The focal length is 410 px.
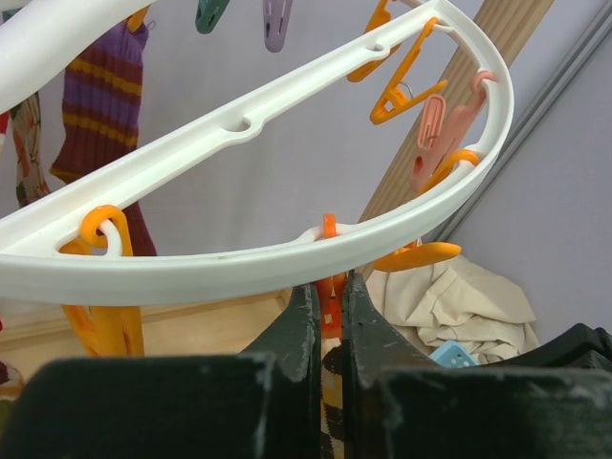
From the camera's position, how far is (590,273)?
689 mm

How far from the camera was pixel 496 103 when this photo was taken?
0.160 metres

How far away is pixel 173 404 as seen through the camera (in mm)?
33

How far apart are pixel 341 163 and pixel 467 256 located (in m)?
0.409

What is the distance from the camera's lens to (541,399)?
3.1cm

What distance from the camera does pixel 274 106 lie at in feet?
0.477

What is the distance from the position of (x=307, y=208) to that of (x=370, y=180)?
131 mm

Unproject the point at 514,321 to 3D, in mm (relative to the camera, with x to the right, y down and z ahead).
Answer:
(392, 173, 746)

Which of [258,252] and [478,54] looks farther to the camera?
[478,54]

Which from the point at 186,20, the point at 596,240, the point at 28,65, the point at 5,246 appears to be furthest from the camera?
the point at 596,240

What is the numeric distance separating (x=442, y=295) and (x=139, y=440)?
0.768m

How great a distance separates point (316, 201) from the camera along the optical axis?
760 millimetres

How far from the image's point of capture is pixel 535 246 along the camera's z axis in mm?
777

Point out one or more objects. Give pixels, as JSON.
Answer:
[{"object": "peg", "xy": [332, 283]}]

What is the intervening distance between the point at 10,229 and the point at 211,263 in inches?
1.86

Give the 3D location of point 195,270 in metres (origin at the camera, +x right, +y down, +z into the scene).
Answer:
(-0.026, 0.010, 0.101)

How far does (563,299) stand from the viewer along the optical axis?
73.1 centimetres
